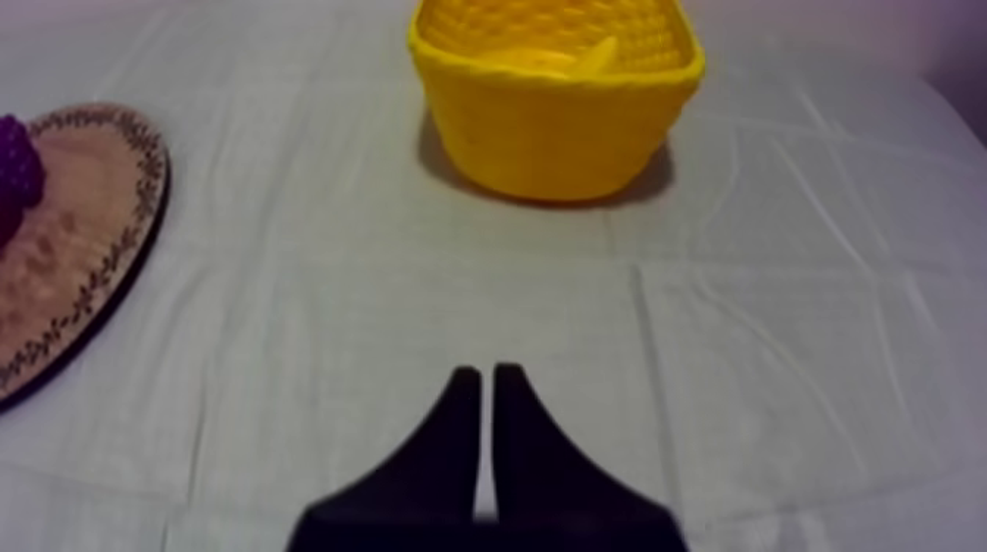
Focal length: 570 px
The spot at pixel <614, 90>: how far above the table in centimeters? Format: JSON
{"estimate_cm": 9.8}
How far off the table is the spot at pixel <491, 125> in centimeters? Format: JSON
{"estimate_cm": 6.5}
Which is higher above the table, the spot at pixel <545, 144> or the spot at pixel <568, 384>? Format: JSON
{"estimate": "spot at pixel <545, 144>"}
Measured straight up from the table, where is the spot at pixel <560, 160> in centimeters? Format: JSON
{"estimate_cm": 4.3}
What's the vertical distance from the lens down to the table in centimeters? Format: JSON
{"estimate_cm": 25.9}
